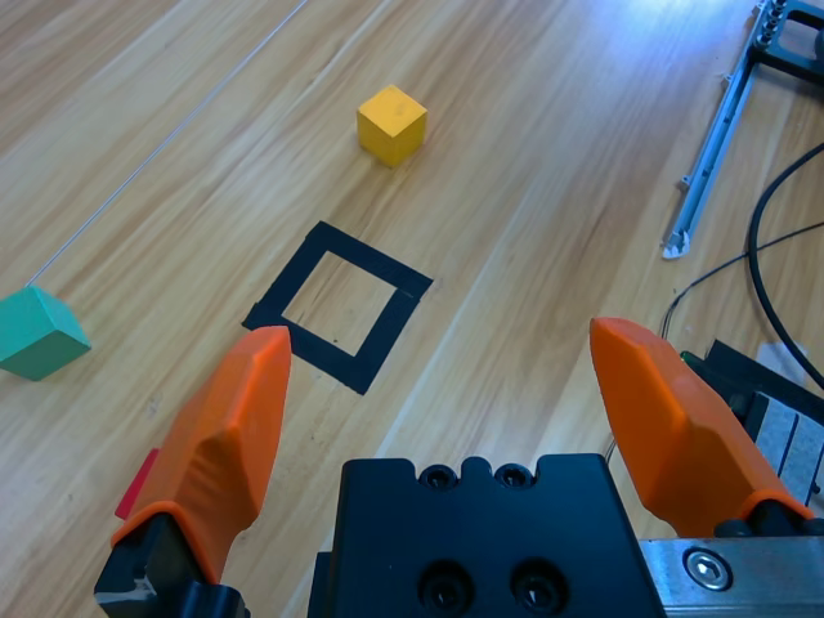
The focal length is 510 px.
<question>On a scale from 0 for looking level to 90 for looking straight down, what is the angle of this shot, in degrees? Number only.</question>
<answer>67</answer>
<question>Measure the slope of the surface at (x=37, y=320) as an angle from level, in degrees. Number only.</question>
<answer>1</answer>
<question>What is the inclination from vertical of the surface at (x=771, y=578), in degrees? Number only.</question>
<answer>52</answer>
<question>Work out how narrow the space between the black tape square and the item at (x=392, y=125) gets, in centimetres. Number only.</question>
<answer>6.8</answer>
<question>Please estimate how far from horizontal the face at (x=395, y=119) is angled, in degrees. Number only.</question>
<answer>2</answer>
